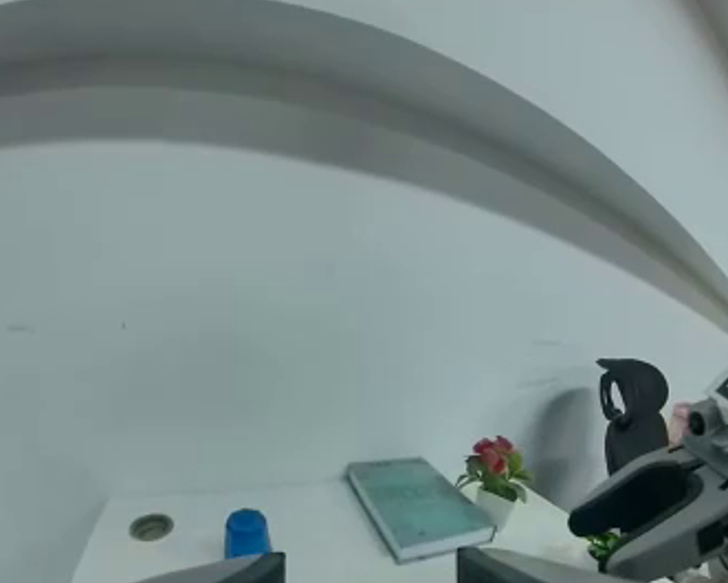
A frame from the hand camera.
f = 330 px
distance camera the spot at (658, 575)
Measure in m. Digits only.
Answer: 0.101
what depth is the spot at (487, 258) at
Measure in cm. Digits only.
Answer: 70.1
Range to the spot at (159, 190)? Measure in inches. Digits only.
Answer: 18.7
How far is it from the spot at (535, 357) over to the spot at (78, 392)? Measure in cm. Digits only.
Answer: 95.1
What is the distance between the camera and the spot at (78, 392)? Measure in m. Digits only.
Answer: 0.414
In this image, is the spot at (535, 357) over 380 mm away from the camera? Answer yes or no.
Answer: yes
